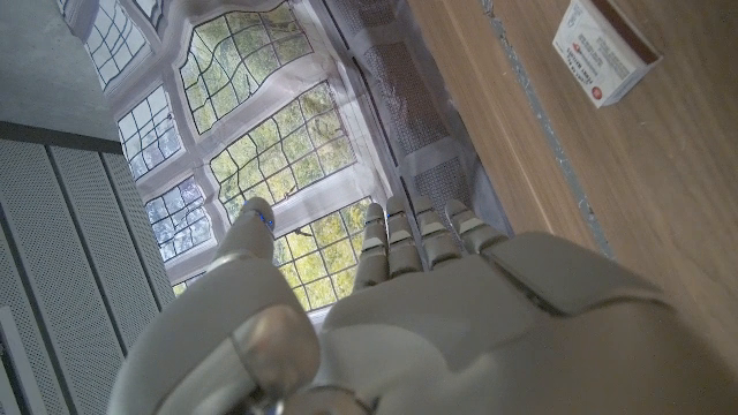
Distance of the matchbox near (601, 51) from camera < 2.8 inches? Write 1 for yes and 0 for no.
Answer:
0
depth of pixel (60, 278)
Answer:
40.9 inches
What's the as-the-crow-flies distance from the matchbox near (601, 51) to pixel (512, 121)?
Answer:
6.8 inches
